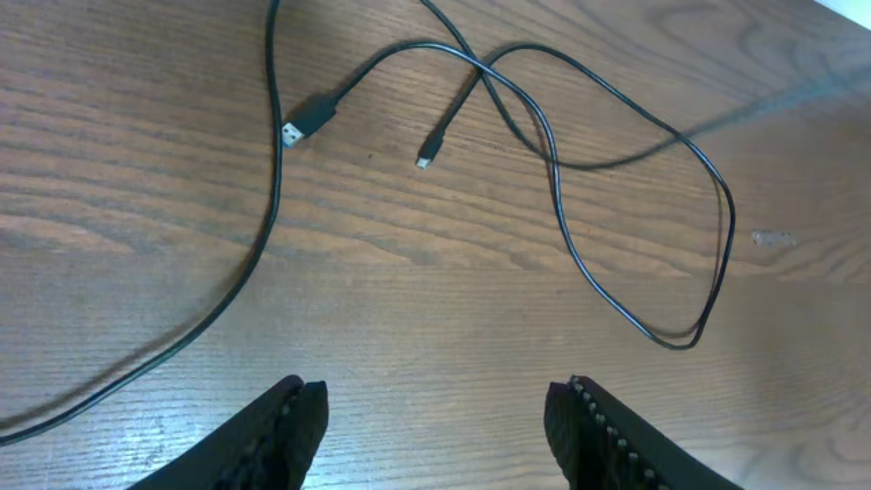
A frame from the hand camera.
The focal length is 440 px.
Input: What translation of the gripper, in its own frame, lands the fingertips on the USB plug @ x=306, y=124?
Output: Left: 0.081 m, up: 0.019 m, forward: 0.207 m
Input: I want to know the distance between the gripper fingertips and the small plug @ x=425, y=158.
Output: Approximately 0.233 m
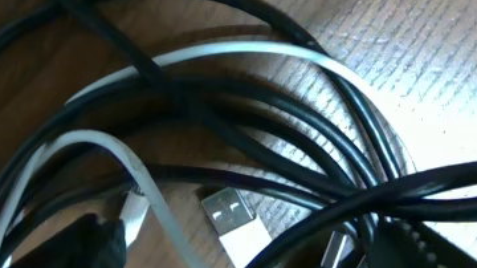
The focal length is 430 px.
Input: I want to know the distance between the gripper fingertips and the flat white plug @ x=225, y=214.
Output: Approximately 0.039 m
